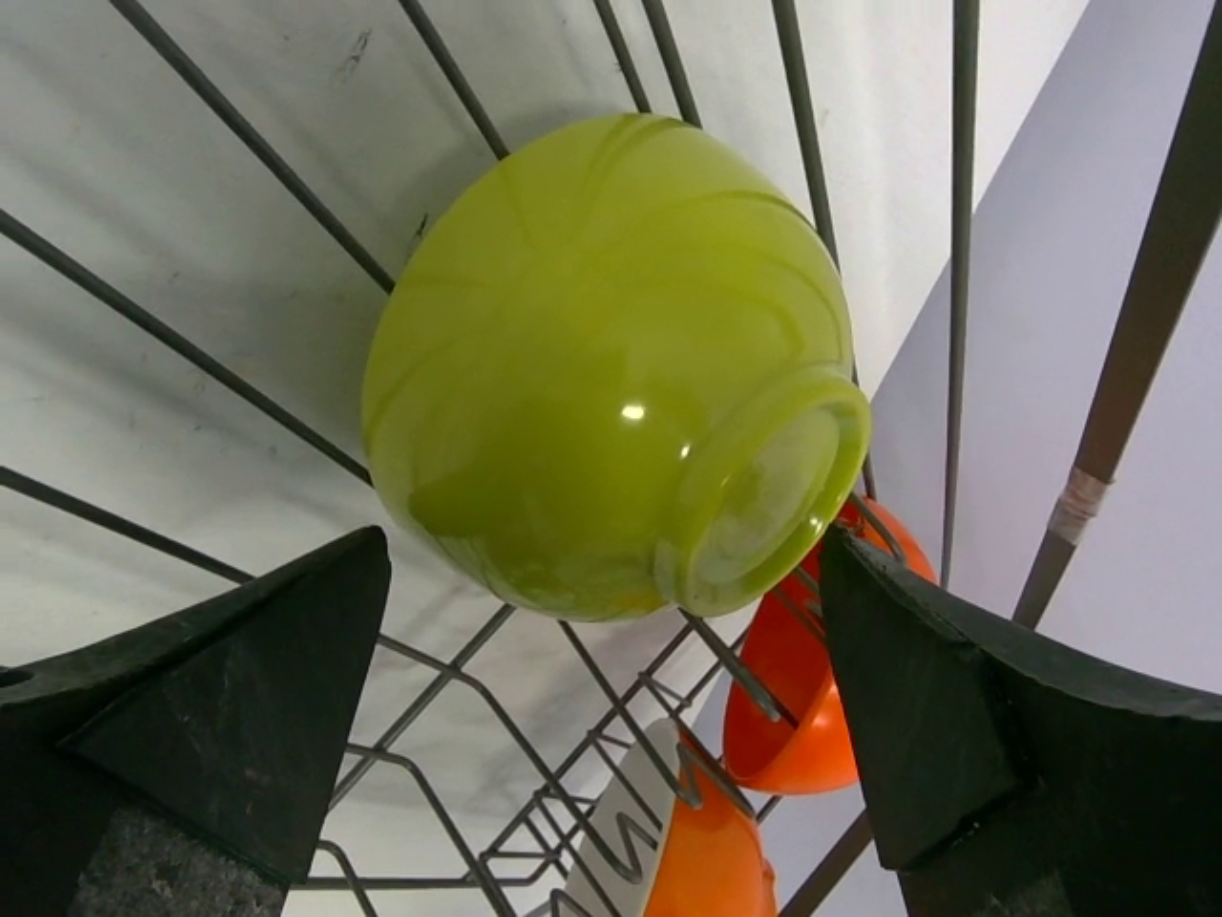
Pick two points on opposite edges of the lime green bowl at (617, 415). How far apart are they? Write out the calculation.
Physical size: about 8.9 cm
Opposite edges: (476, 578), (774, 188)
Apparent size = sqrt((774 - 476)^2 + (578 - 188)^2) = 491 px
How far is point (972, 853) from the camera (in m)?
0.083
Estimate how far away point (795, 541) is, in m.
0.154
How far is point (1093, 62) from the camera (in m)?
0.335
